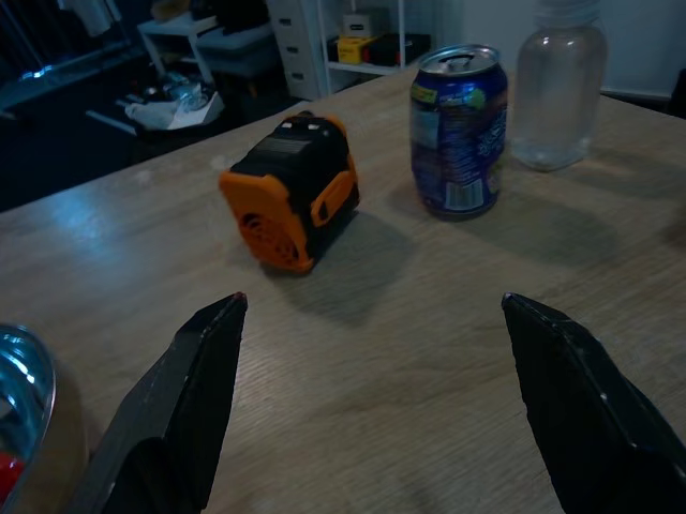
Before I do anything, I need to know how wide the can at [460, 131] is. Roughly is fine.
About 59mm.
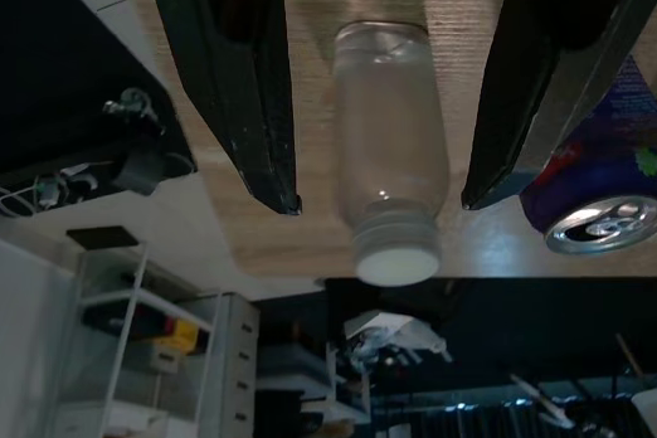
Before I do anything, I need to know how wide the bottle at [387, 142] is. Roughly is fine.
About 41mm.
